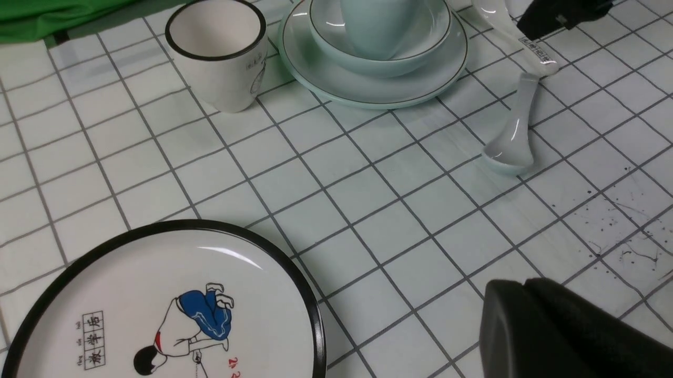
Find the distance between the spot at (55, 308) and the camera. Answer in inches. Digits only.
12.0

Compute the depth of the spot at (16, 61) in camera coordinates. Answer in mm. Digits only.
448

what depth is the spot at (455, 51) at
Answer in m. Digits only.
0.456

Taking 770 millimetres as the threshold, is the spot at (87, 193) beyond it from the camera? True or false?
false

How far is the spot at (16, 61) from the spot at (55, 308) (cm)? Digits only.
27.3

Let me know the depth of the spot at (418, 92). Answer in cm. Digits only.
42.8

